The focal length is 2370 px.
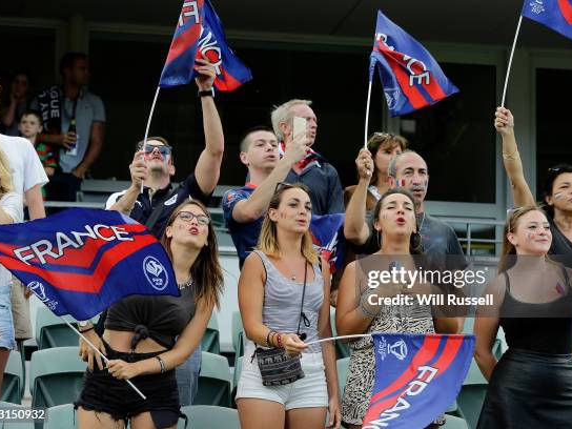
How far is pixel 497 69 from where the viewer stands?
25.3 metres

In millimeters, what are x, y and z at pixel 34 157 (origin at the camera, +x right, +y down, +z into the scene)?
(-1379, -314, 12991)

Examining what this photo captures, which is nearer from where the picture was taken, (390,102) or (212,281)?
(212,281)

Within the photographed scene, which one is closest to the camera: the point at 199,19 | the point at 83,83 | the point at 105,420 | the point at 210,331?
the point at 105,420

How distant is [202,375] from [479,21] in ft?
37.1

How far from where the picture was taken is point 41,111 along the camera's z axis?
20.9 metres

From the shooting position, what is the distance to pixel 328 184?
1335 cm

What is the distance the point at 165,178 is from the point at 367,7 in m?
10.6

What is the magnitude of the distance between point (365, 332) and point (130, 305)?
114 cm

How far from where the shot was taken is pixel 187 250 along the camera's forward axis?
1174 centimetres

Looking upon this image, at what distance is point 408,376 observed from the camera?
1059 centimetres

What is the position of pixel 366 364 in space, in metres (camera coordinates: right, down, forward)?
(0.38, 0.71, 11.30)

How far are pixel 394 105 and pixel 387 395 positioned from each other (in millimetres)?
3722

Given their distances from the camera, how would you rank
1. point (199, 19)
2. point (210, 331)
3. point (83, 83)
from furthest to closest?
1. point (83, 83)
2. point (210, 331)
3. point (199, 19)

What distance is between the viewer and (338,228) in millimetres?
12671

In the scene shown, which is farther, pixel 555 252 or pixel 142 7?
pixel 142 7

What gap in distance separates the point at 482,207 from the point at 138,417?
47.0 ft

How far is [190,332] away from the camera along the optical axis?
11385 millimetres

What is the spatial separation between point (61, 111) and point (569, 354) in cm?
1026

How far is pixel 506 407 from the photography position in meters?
11.2

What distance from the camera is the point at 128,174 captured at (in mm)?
23586

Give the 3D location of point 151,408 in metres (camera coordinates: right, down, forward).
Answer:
(-0.61, 0.89, 10.85)

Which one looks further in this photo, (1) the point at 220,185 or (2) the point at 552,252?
(1) the point at 220,185
